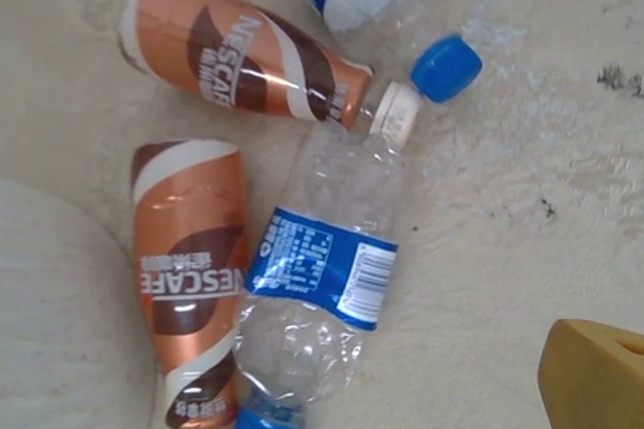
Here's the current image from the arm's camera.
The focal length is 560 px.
Query: In photo terms, if a rope tied to the brown-labelled bottle at (189, 222) is pulled leftwards, does the brown-labelled bottle at (189, 222) move toward the centre or away from the centre?
Result: away from the centre
Query: Numbering the items starting from the image's left edge, which gets number 1, the blue cap at (448, 67) or the brown-labelled bottle at (189, 222)?
Result: the brown-labelled bottle
Query: Rotate the picture 90 degrees clockwise: which edge, bottom or top, is the blue cap at (448, 67) now closer to?
Result: bottom
